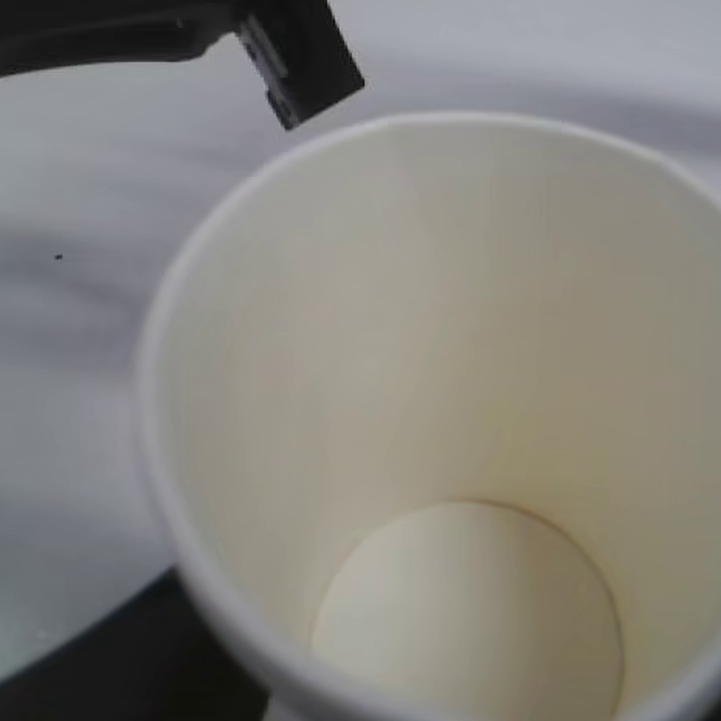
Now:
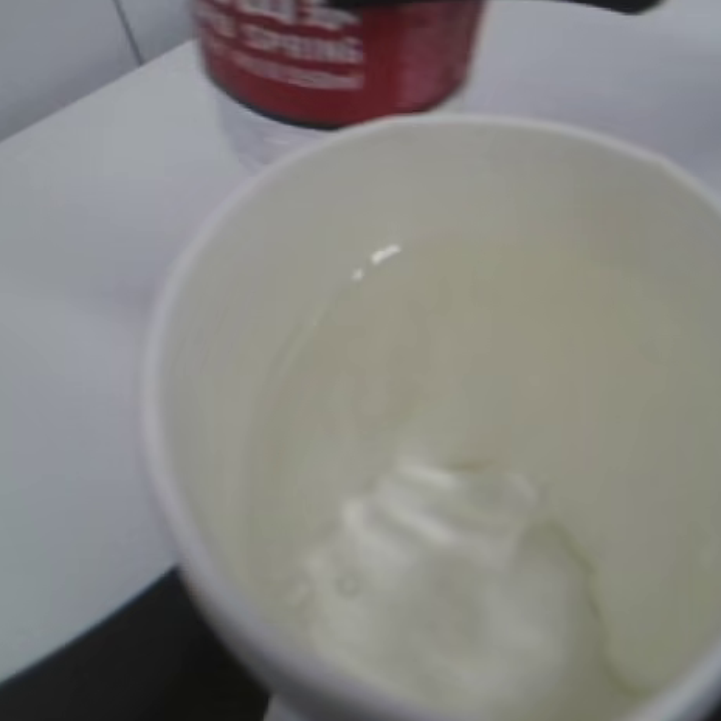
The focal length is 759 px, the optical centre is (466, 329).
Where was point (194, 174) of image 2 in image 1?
out of view
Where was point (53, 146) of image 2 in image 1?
out of view
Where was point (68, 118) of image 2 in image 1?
out of view
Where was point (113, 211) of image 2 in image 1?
out of view
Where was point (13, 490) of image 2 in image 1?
out of view
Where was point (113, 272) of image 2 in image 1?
out of view
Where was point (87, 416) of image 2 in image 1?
out of view
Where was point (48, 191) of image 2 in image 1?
out of view
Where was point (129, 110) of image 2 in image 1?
out of view
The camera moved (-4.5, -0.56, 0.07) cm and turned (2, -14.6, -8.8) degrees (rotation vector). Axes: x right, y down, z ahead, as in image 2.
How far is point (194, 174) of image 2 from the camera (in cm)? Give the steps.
Match in image 1: out of view, so can't triangulate
Depth by eye: about 33.4 cm
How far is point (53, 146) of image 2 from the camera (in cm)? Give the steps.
Match in image 1: out of view, so can't triangulate
Depth by eye: about 35.0 cm
